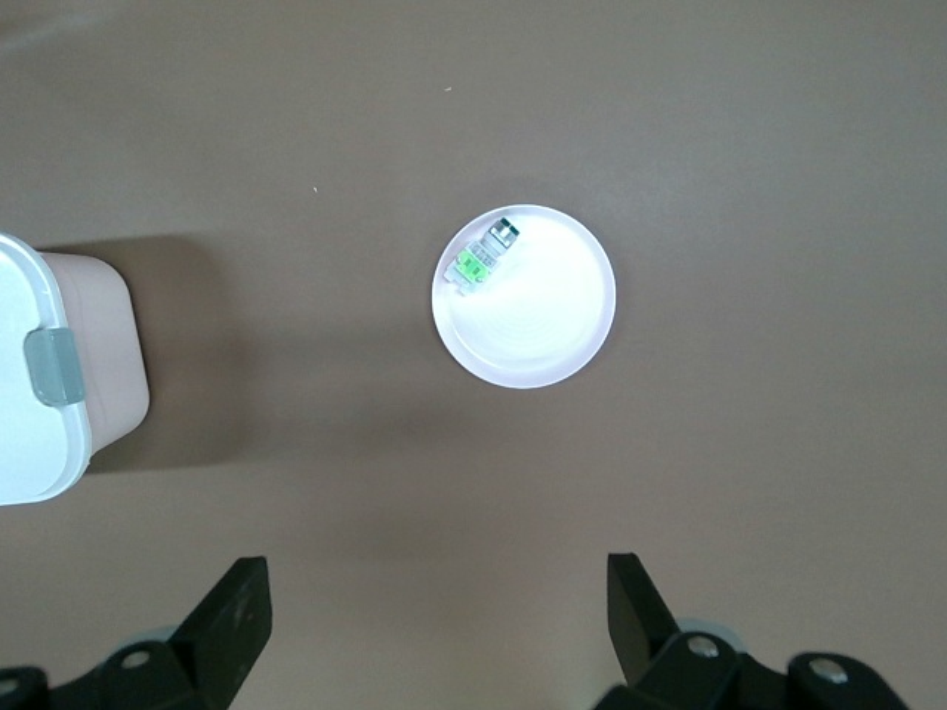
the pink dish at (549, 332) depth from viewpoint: 59.5 cm
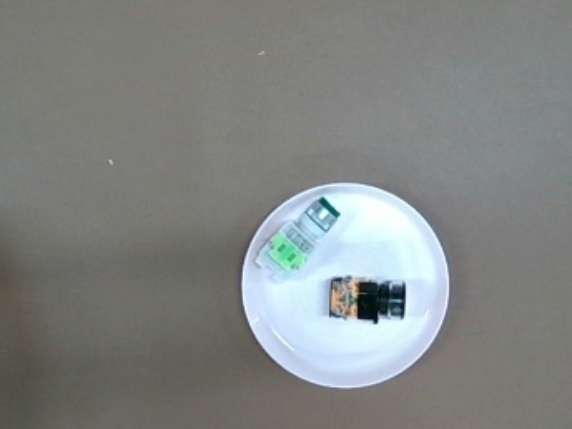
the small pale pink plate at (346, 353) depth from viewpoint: 59.7 cm
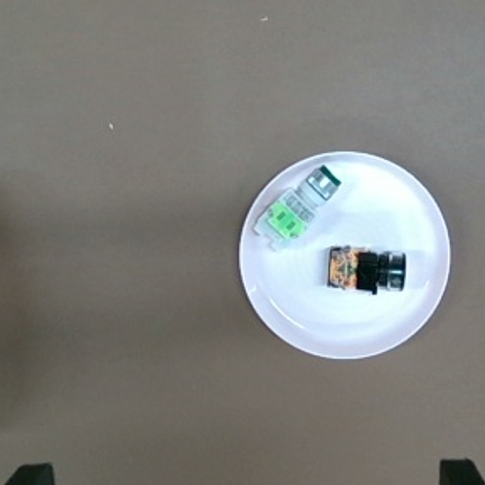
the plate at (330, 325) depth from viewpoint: 59.8 cm
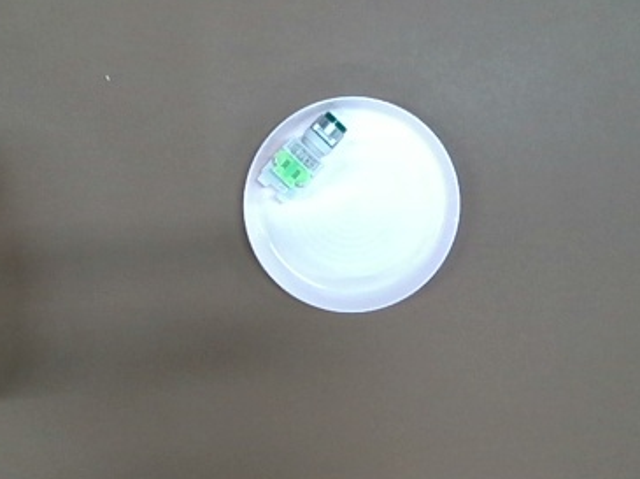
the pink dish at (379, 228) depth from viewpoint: 59.6 cm
